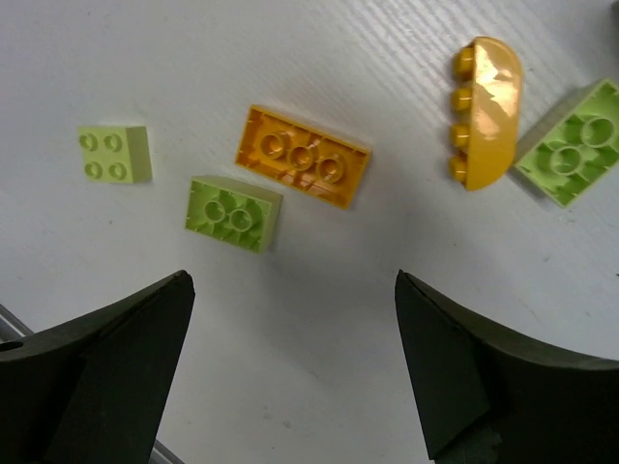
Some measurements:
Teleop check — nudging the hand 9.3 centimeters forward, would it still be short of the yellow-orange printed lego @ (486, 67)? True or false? false
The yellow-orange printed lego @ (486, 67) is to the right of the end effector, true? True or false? true
